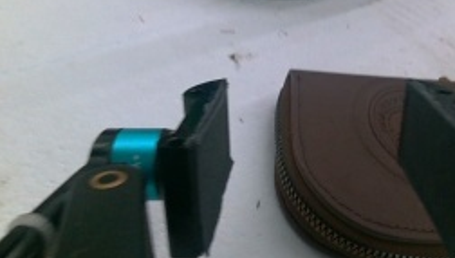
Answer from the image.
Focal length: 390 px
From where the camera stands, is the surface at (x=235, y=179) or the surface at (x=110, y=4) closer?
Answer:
surface at (x=235, y=179)
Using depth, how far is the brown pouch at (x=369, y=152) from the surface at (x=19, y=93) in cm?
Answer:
14.9
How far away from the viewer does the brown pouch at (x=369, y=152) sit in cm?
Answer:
14.5
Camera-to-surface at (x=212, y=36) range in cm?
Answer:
22.1
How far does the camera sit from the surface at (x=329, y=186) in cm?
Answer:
13.4
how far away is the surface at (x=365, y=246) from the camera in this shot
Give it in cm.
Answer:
12.9
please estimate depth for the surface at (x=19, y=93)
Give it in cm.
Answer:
18.1
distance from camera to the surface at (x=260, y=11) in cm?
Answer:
24.2
